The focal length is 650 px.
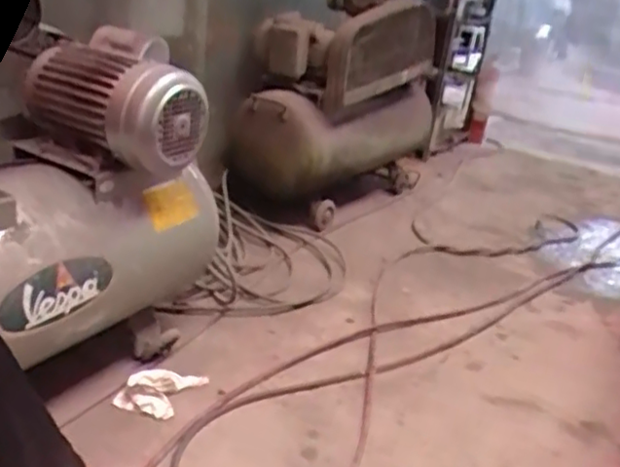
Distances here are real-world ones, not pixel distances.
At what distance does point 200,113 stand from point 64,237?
0.320m

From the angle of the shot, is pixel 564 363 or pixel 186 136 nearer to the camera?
pixel 186 136

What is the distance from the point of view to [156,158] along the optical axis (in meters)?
1.135

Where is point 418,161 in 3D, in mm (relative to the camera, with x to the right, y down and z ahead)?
(478, -319, 2881)

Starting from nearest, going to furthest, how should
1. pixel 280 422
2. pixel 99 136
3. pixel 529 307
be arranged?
pixel 99 136, pixel 280 422, pixel 529 307

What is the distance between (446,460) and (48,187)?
88.0 cm

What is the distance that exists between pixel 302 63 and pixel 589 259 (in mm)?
1098

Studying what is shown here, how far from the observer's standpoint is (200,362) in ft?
4.756

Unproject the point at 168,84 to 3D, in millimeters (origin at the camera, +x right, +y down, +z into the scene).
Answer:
(-238, -251, 1100)

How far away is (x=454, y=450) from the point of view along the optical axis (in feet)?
4.113

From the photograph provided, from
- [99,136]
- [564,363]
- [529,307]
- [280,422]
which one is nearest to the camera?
[99,136]

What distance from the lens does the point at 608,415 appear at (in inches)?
53.82

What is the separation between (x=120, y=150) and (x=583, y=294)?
137.4 centimetres

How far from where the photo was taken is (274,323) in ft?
5.175

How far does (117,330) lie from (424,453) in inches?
26.79

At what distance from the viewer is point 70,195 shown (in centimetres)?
114.4

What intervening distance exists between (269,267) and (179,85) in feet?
2.835

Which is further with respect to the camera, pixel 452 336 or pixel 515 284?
pixel 515 284

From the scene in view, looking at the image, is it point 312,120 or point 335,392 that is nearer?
point 335,392

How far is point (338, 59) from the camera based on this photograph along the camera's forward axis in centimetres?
196.2

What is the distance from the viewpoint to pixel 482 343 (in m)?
1.522

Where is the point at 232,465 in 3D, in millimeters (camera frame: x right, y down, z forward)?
(-139, 412, 1162)

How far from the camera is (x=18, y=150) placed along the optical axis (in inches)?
47.42
